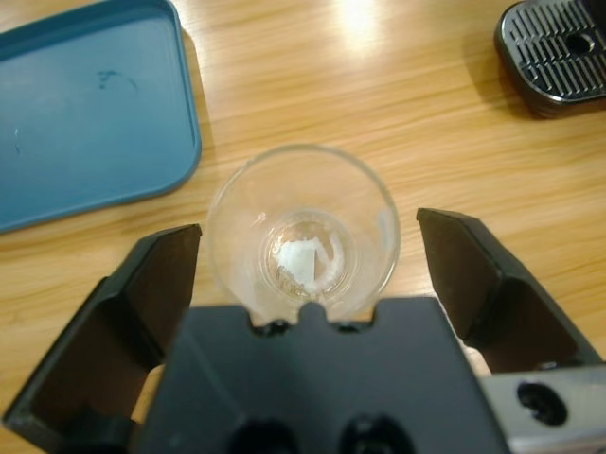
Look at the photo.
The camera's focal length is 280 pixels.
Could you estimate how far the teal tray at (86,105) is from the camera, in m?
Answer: 0.211
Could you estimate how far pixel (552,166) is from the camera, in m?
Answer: 0.193
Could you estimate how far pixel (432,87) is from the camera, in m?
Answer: 0.206
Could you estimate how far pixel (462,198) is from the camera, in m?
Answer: 0.192
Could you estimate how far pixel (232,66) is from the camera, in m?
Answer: 0.214
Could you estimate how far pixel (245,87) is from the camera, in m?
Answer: 0.211
